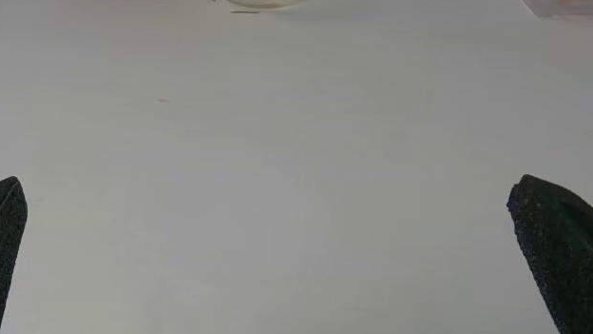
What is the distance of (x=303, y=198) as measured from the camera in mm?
311

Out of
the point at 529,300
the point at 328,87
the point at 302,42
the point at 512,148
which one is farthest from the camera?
the point at 302,42

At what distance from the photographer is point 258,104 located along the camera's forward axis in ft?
1.22

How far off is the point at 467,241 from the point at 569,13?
257 millimetres

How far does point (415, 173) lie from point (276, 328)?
0.12 metres

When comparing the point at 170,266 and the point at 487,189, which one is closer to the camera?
the point at 170,266

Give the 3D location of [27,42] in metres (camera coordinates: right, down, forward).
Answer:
(-0.187, -0.087, 0.413)

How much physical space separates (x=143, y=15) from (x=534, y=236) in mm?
384

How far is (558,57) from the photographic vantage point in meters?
0.43

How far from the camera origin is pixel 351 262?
0.919 ft

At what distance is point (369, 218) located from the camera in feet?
0.99

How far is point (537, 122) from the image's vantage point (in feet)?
1.22

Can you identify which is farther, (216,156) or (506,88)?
(506,88)

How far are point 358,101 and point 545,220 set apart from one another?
269 millimetres

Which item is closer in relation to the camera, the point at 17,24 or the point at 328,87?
the point at 328,87

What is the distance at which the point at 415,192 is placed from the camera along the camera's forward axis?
1.046 ft

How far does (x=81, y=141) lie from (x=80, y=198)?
0.155 feet

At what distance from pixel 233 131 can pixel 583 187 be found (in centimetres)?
18.5

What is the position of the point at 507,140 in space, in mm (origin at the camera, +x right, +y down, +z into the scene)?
(116, -14, 357)

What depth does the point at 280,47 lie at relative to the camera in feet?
1.39

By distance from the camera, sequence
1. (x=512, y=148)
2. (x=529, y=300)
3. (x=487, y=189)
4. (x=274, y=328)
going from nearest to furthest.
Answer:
1. (x=274, y=328)
2. (x=529, y=300)
3. (x=487, y=189)
4. (x=512, y=148)

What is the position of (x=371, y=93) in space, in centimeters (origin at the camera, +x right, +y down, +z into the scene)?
(4.4, -4.4, 38.6)

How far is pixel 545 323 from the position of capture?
10.25 inches
